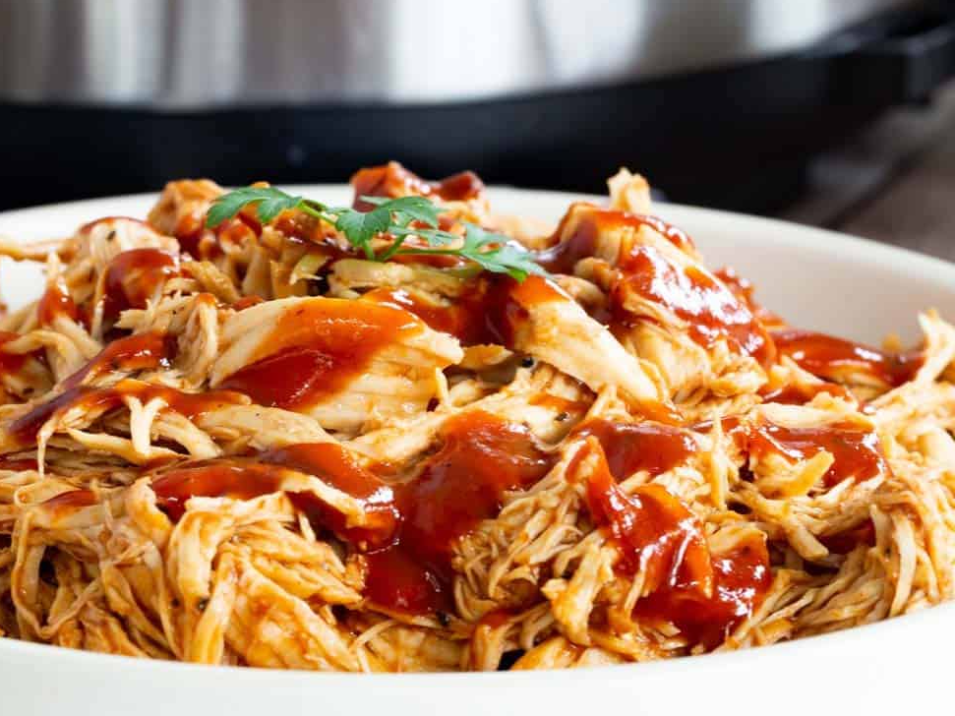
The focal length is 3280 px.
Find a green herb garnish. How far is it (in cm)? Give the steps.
Location: (386, 228)
Endpoints: (223, 197), (545, 270)
Apparent size = √((545 - 223)² + (270 - 197)²) = 330 px
Real size ≈ 5.7 cm
Distance from the camera = focal length × real size / apparent size = 3280 × 5.7 / 330 = 56.7 cm
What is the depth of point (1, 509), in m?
0.541
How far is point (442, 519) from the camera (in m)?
0.525
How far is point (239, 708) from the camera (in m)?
0.468
